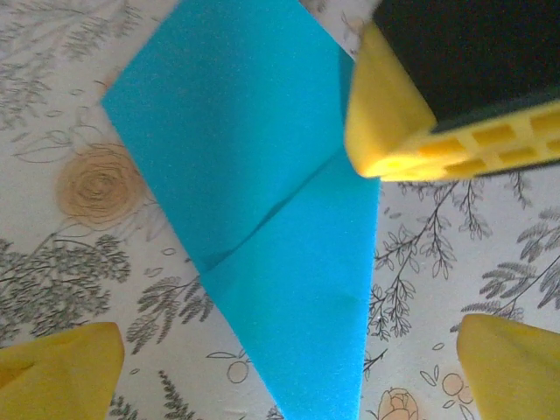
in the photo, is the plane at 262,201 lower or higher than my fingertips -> higher
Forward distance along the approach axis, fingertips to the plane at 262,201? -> 50 millimeters
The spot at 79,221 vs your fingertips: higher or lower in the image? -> higher
